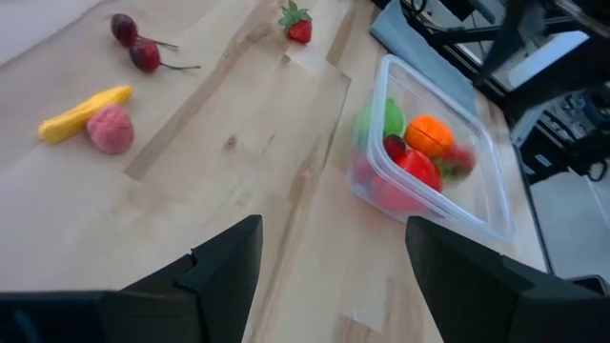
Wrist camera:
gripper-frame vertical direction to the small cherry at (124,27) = up
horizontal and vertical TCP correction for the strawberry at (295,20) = 1 inch left, then 4 inches up
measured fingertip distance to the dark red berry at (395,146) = 7 inches
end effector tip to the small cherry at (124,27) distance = 9 inches
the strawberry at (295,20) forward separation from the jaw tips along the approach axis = 12 inches
